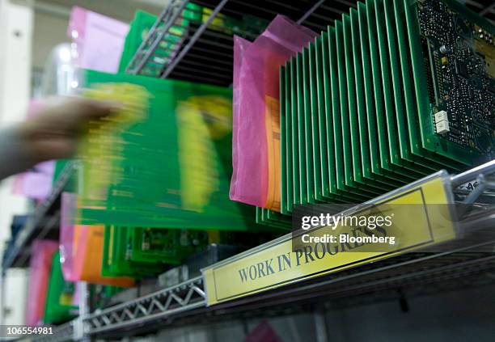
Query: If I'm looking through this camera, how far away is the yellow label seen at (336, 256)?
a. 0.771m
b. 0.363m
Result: a.
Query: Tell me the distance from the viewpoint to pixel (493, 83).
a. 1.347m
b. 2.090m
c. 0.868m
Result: c.
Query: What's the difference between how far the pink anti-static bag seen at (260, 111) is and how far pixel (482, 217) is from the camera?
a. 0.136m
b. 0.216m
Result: b.
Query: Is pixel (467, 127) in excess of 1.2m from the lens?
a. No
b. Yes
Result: a.
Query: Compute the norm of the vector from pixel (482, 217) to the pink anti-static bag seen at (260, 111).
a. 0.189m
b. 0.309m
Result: b.
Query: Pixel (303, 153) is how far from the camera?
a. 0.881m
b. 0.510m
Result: a.
